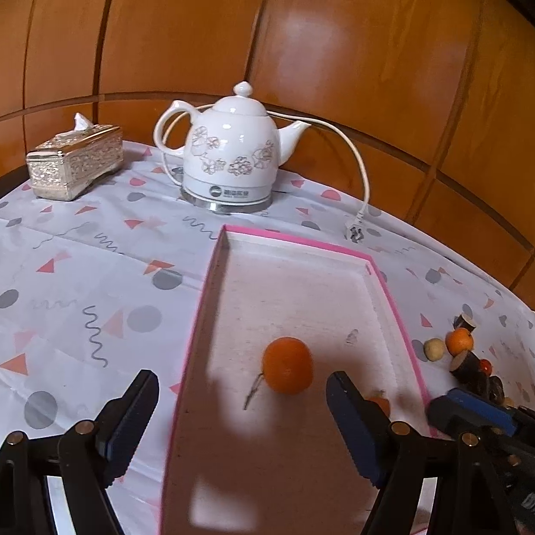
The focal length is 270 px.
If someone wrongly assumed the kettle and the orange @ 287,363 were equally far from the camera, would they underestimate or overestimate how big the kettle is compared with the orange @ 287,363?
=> underestimate
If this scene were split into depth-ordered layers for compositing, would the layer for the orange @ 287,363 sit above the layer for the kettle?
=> yes
